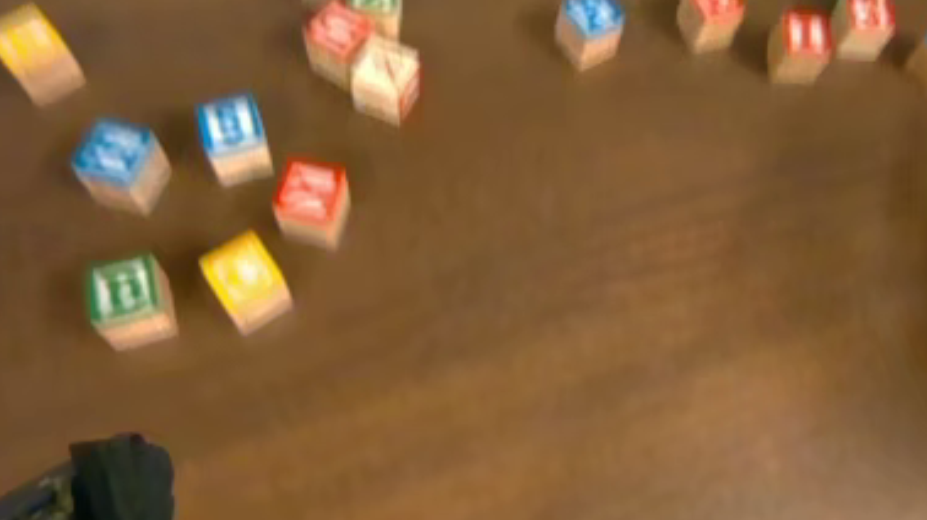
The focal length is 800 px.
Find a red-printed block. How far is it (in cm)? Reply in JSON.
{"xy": [312, 190], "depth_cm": 41.6}
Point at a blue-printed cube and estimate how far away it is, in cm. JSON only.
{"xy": [231, 131], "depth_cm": 42.6}
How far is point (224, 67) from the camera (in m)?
0.480
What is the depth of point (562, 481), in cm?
39.6
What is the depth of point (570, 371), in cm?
42.3
